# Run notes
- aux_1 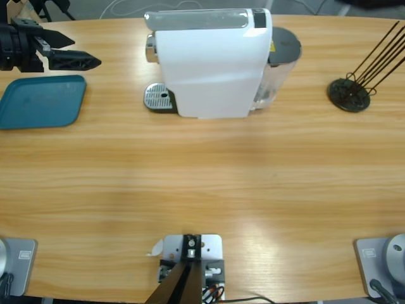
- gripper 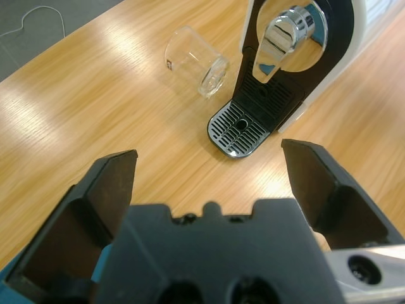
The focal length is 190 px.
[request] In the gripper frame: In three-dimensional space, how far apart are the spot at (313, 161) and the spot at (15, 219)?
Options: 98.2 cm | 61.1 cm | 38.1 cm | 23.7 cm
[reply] 38.1 cm
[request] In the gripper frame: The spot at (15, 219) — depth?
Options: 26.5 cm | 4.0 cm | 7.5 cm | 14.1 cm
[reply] 26.5 cm
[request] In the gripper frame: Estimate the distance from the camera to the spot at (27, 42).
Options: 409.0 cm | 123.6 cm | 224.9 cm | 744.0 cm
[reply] 123.6 cm
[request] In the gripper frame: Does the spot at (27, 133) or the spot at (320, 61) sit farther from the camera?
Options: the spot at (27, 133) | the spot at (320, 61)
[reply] the spot at (27, 133)
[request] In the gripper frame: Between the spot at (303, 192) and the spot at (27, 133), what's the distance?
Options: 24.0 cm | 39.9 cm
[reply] 39.9 cm
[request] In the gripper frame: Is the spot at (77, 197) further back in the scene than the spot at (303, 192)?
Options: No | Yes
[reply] No
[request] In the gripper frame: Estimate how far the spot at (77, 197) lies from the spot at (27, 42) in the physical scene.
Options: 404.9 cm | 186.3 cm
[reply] 186.3 cm
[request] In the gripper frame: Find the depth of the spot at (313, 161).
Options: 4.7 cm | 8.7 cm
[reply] 8.7 cm
